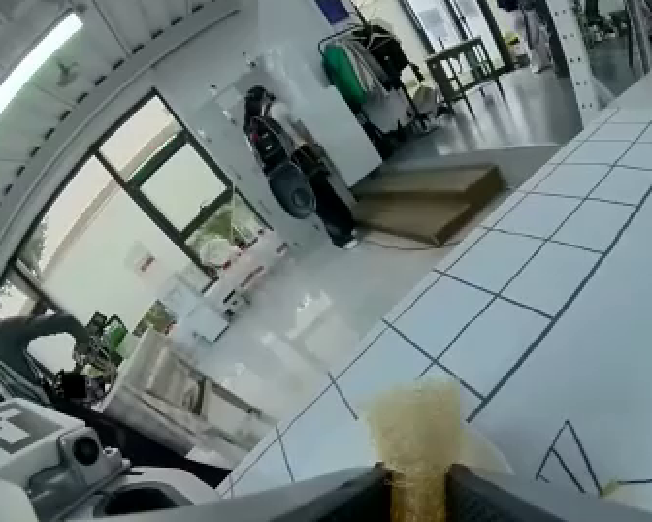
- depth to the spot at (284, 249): 3.49 m
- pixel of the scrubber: (420, 491)
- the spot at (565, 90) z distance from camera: 2.00 m
